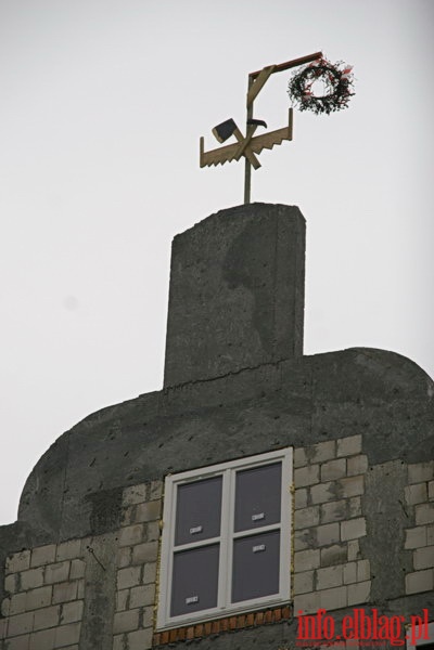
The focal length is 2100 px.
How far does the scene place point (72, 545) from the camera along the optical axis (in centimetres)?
1930

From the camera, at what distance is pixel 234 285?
2016 cm

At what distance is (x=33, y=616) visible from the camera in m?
19.0

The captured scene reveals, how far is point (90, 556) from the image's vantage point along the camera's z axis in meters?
19.1

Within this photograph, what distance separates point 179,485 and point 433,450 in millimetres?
2448

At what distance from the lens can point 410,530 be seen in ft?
58.3

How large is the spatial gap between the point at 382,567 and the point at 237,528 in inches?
58.1

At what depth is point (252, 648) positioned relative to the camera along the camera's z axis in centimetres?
1783

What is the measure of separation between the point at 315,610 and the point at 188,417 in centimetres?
262

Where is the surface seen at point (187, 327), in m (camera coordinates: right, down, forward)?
(-0.29, 0.03, 20.16)

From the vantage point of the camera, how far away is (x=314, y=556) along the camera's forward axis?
1798cm

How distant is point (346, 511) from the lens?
18094 mm

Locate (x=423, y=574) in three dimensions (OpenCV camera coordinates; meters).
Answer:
(1.72, 2.08, 17.50)

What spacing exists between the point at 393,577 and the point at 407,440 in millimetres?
1339

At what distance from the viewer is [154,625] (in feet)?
60.2

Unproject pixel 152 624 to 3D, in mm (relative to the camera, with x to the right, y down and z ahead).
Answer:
(-565, 2624, 18375)

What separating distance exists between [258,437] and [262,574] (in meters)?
1.42

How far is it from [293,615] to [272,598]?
264 millimetres
